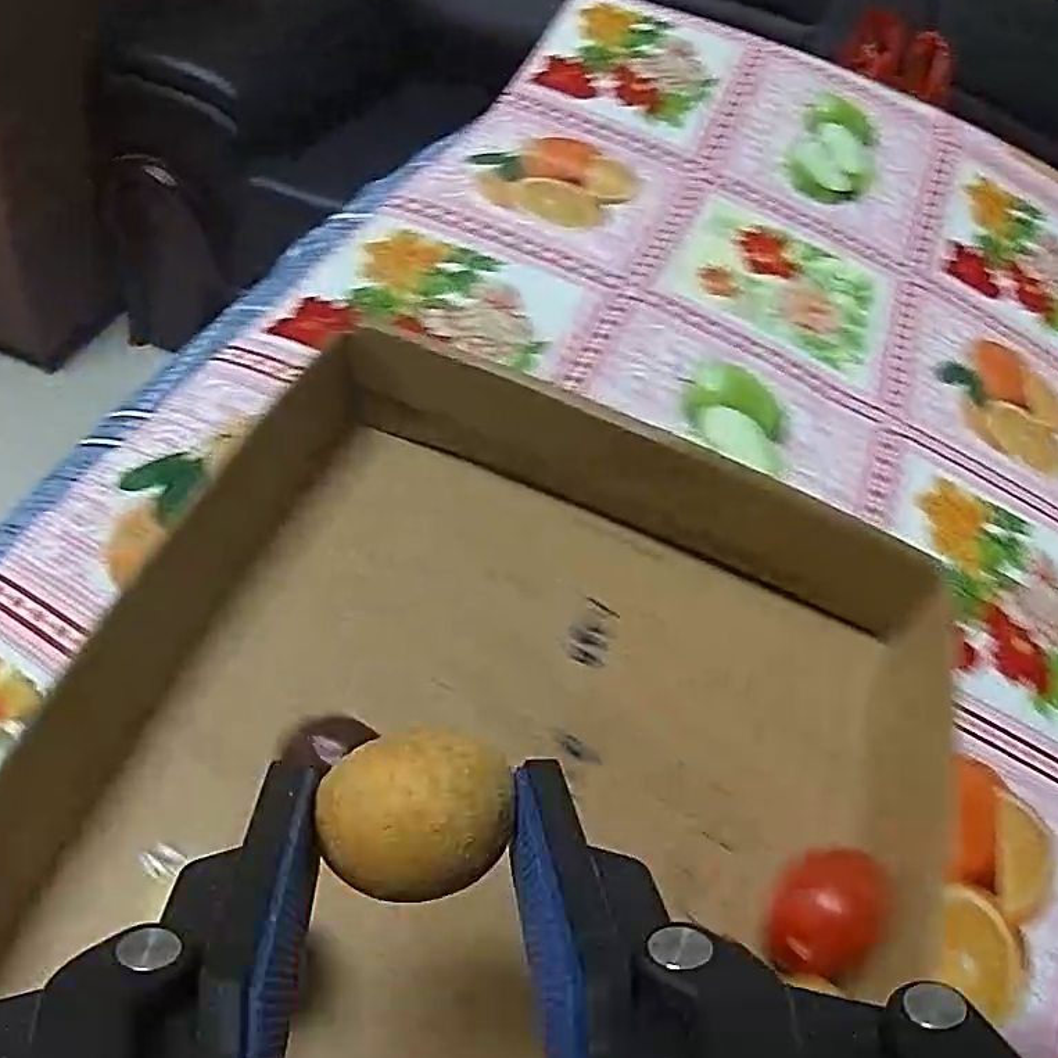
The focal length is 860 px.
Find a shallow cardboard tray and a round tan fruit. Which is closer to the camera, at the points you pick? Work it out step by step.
Shallow cardboard tray: at (646, 474), depth ≈ 24.7 cm
Round tan fruit: at (415, 813), depth ≈ 10.7 cm
Compare the depths: 10.7 < 24.7
Closer: round tan fruit
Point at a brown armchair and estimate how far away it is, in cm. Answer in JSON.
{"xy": [67, 15], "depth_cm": 96.4}
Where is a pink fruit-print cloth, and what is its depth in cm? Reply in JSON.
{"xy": [856, 239], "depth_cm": 37.4}
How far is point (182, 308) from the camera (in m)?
1.345
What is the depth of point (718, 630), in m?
0.244
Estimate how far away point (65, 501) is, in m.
0.256
